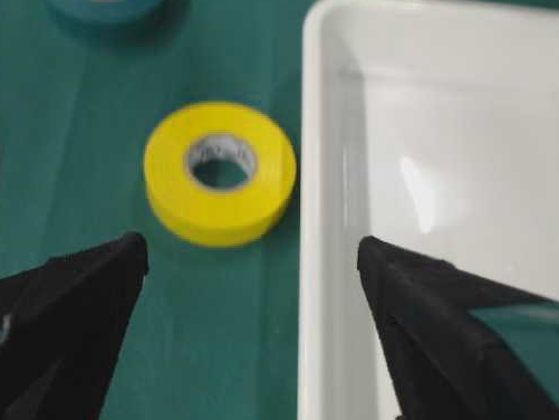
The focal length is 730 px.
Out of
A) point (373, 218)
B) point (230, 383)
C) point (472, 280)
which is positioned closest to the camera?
point (472, 280)

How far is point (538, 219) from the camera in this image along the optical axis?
0.381m

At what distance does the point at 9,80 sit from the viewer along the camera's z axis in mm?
389

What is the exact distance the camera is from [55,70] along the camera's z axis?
0.396 meters

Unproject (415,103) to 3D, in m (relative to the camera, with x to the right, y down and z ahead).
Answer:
(0.077, -0.060, 0.412)

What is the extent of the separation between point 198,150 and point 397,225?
0.108 m

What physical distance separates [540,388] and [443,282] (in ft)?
0.121

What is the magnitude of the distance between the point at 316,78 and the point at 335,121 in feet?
0.130

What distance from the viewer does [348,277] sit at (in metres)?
0.349

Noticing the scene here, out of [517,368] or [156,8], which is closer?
[517,368]

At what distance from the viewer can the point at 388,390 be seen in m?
0.323

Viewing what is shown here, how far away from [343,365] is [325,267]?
1.91 inches

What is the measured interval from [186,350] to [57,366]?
0.676ft

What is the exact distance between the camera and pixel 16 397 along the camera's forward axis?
9.1 centimetres

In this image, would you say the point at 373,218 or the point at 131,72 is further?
the point at 131,72

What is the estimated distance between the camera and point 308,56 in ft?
1.206

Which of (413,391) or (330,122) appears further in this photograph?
(330,122)

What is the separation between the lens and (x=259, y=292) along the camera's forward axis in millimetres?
342

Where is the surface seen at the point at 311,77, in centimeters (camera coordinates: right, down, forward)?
(1.6, -6.5, 35.9)

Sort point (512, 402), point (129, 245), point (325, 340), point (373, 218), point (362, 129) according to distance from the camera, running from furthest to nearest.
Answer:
point (362, 129), point (373, 218), point (325, 340), point (129, 245), point (512, 402)

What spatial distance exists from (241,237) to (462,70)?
0.171 metres

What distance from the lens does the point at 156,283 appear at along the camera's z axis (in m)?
0.338

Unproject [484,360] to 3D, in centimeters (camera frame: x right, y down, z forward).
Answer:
(2.5, 1.8, 8.7)
